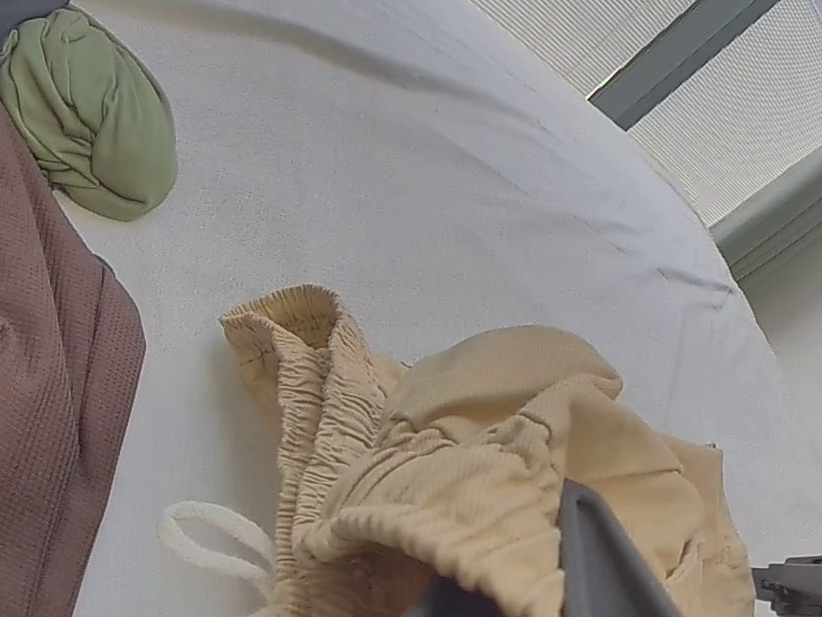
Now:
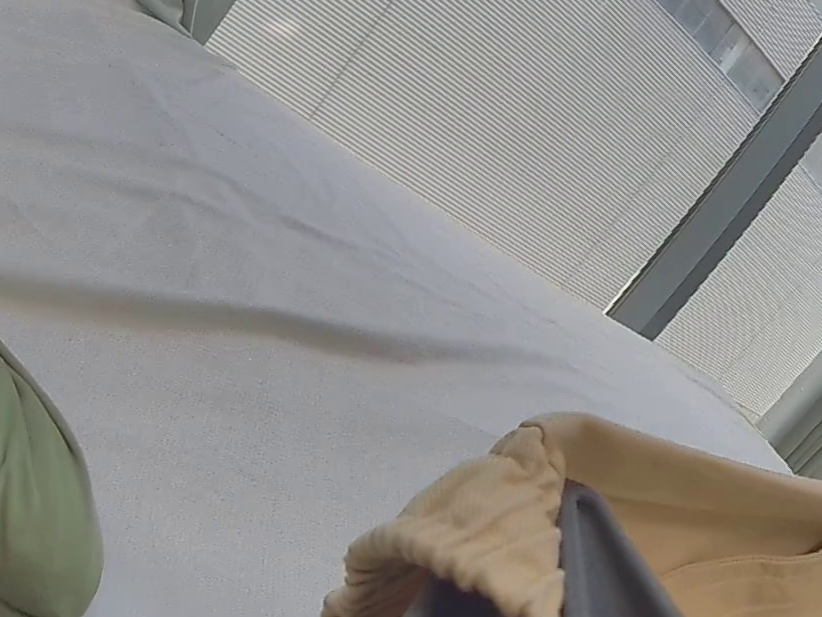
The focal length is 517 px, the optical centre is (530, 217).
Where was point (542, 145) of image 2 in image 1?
out of view
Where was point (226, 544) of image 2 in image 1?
[261, 176]
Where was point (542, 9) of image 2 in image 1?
out of view
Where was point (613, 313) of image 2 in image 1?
[595, 99]
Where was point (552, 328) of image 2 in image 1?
[534, 91]
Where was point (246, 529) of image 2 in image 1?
[275, 169]
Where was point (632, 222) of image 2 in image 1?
[627, 13]
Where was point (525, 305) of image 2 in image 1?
[512, 68]
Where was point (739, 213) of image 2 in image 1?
[730, 22]
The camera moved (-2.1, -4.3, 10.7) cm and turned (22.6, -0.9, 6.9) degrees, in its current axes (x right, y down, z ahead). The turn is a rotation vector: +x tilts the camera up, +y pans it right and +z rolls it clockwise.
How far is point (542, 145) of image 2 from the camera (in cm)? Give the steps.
Same point in image 1: out of view, so can't triangulate
Depth: about 126.8 cm
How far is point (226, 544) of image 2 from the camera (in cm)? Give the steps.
Same point in image 1: (261, 176)
Lens distortion: too large to triangulate
Depth: about 21.5 cm
